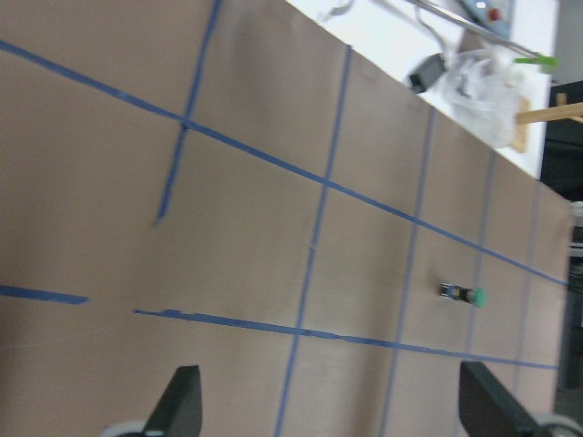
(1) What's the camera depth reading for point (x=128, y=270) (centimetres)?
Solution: Maybe 50.5 centimetres.
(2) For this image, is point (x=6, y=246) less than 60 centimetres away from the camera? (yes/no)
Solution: Yes
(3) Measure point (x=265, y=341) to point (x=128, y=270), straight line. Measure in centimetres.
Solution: 22.9 centimetres or so.
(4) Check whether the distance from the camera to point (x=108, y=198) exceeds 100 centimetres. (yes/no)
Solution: No
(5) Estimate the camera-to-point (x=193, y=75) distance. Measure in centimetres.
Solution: Its depth is about 54.7 centimetres.
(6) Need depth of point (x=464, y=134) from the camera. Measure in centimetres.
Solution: Its depth is about 91.9 centimetres.
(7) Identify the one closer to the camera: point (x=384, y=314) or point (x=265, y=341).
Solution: It's point (x=265, y=341).
